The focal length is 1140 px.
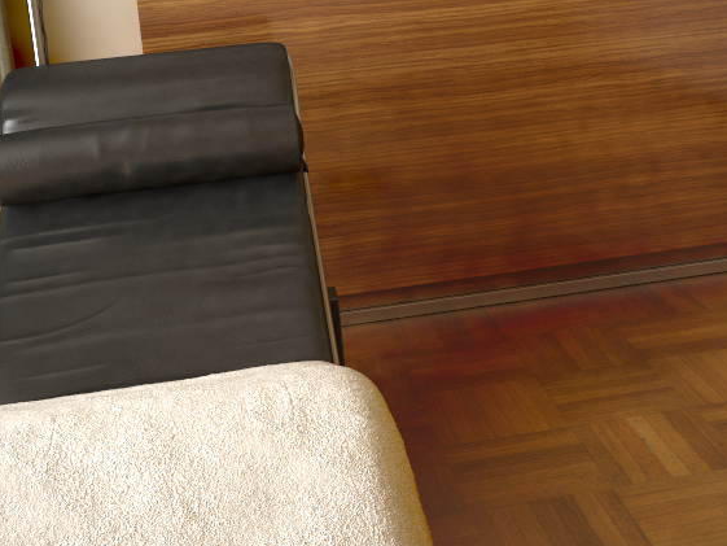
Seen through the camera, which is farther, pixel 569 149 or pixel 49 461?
pixel 569 149

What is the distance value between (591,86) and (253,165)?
117 cm

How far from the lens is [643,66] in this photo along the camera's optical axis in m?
2.93

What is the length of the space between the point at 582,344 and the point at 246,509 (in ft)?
5.62

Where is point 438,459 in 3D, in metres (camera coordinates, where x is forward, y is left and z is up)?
(2.28, -0.15, -0.35)

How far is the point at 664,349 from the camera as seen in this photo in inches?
105

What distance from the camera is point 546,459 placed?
2.23 m

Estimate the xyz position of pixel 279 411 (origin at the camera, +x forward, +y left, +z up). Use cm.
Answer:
(128, 9, -15)

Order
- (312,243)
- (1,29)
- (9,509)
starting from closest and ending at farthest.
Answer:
(9,509) → (312,243) → (1,29)

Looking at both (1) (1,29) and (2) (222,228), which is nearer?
(2) (222,228)

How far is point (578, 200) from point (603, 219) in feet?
0.29

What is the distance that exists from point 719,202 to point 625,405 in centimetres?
90

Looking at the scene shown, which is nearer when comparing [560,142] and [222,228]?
[222,228]

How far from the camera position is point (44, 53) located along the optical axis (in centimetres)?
249

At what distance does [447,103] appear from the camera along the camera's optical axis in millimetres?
2894

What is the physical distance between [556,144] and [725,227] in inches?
21.0

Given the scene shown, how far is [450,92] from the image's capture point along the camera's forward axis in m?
2.89

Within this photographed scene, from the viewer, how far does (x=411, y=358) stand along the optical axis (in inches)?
109

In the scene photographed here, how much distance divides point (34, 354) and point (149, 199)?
380 mm

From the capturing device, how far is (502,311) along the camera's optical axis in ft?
9.90

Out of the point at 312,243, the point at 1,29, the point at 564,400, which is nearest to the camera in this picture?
the point at 312,243

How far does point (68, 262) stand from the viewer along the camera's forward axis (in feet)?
6.77

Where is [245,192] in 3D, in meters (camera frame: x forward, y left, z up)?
(2.17, 0.22, 0.15)
